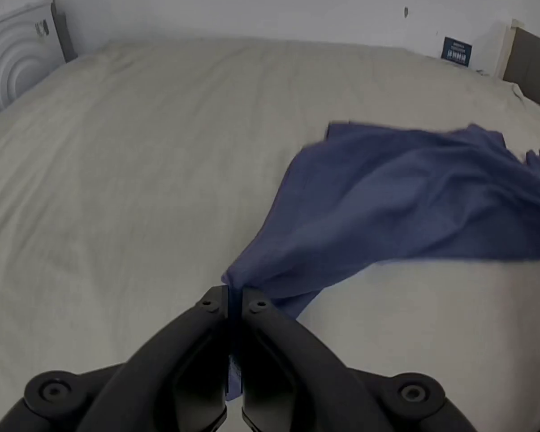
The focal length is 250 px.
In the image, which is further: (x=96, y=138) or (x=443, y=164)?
(x=96, y=138)

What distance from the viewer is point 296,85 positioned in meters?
0.471

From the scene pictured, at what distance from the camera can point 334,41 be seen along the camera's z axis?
2.797ft

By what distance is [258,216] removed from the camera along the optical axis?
0.266 metres

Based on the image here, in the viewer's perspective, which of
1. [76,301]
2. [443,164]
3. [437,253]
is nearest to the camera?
[76,301]

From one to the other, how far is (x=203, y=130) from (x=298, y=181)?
17.7 cm

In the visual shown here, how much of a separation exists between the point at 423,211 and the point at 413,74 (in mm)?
588

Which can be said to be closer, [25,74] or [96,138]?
[96,138]

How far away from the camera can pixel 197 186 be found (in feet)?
0.941

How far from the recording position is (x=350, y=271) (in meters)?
0.225

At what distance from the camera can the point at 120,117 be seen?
0.381 m

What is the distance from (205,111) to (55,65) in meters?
1.043

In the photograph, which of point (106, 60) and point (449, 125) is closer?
point (449, 125)

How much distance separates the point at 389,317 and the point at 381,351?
0.103 ft

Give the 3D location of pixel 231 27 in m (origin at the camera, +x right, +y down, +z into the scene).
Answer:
(-0.137, -0.760, 0.826)

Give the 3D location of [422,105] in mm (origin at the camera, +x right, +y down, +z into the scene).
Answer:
(345, -227, 464)

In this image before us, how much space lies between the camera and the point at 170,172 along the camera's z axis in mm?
297

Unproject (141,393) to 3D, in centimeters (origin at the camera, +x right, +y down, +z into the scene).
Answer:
(-2.9, 4.5, 4.8)

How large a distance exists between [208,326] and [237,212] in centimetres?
19.2

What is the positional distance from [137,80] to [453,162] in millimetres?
664

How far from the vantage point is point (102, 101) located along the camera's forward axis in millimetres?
423

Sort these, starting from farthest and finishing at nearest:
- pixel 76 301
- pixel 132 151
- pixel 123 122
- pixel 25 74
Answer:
pixel 25 74 > pixel 123 122 > pixel 132 151 > pixel 76 301

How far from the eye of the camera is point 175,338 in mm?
71
